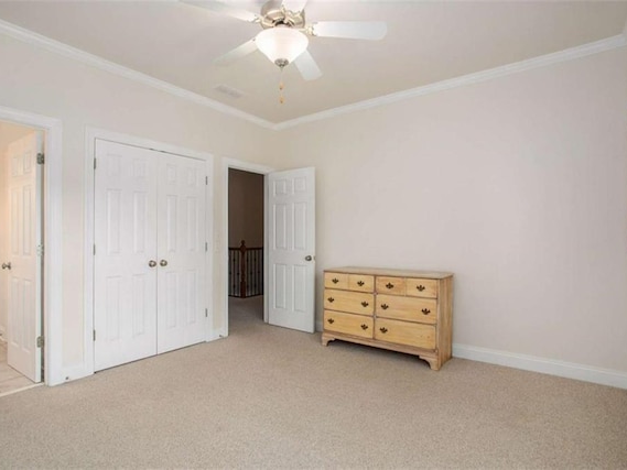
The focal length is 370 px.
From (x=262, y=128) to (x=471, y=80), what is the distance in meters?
2.62

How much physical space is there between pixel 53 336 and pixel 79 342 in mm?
226

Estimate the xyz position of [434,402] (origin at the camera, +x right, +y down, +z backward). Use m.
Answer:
(0.88, 1.22, -2.75)

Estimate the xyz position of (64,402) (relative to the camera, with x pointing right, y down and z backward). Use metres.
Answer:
(-1.80, 1.21, -2.62)

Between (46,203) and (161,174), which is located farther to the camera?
(161,174)

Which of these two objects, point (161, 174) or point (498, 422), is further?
point (161, 174)

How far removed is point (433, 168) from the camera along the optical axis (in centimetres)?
395

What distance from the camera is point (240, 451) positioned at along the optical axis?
6.80 feet

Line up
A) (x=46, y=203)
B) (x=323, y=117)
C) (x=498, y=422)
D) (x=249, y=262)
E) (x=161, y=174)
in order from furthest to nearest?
(x=249, y=262) → (x=323, y=117) → (x=161, y=174) → (x=46, y=203) → (x=498, y=422)

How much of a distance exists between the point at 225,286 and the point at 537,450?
3.32m

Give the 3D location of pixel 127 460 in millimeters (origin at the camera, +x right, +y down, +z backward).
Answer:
(-1007, 1221, -1966)

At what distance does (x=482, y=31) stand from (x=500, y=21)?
0.15 m

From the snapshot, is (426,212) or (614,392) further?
(426,212)

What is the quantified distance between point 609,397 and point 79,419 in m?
3.77

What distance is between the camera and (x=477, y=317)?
370 cm

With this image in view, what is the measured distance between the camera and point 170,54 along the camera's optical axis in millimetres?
3147

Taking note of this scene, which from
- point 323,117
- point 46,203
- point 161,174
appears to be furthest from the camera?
point 323,117

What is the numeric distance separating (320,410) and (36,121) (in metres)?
3.08

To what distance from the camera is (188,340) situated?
4.01m

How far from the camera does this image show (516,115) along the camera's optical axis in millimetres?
3503

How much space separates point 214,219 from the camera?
4.28m

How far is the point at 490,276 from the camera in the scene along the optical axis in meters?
3.63

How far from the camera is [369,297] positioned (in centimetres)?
380
